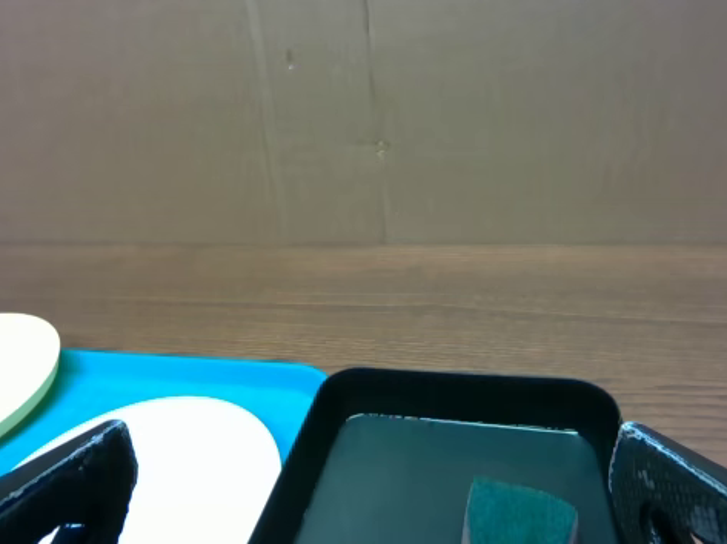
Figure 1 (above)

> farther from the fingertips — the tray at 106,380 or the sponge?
tray
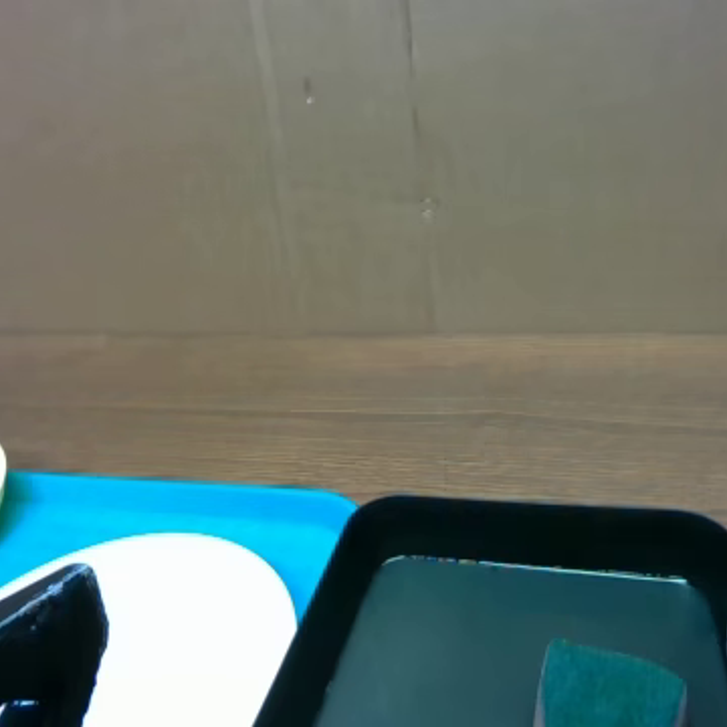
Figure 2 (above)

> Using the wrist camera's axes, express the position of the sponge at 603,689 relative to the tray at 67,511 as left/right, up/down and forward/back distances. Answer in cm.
30.6 right; 2.4 down; 18.9 back
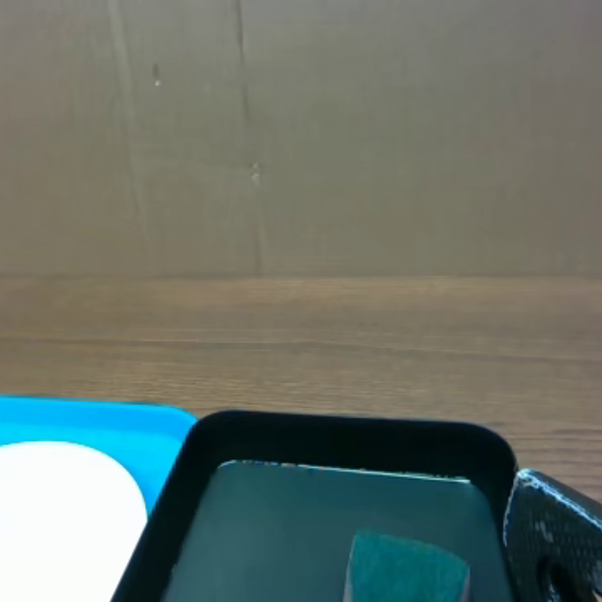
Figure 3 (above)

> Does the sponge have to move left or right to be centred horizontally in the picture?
left
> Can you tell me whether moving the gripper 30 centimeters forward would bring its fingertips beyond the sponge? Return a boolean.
True
